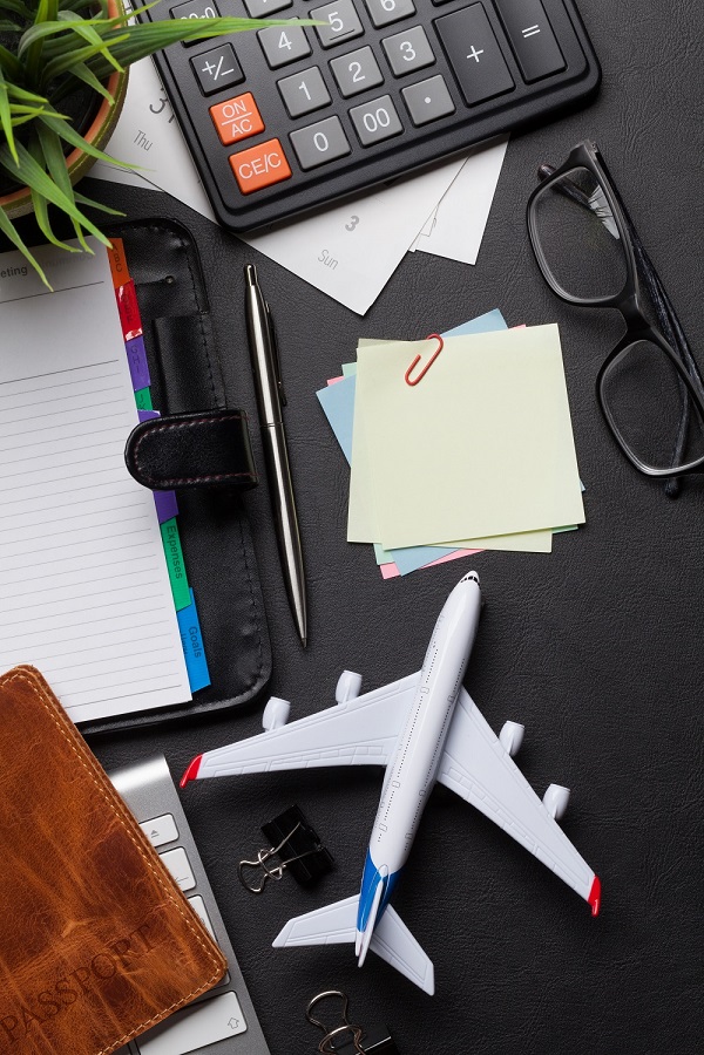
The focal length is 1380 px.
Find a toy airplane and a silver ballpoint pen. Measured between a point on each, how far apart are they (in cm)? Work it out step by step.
Toy airplane: pixel (413, 766), depth ≈ 47.8 cm
Silver ballpoint pen: pixel (276, 447), depth ≈ 49.8 cm
Gap across the image ≈ 12.1 cm
Depth gap = 49.8 − 47.8 = 2.0 cm
Total distance = √(gap across the image² + depth gap²) = √(12.1² + 2.0²) = 12.3 cm
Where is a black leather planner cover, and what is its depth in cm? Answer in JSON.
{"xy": [197, 508], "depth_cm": 49.8}
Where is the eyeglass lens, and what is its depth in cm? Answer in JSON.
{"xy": [580, 237], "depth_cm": 50.9}
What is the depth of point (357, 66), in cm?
48.8
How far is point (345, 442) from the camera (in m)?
0.505
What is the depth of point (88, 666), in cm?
49.3
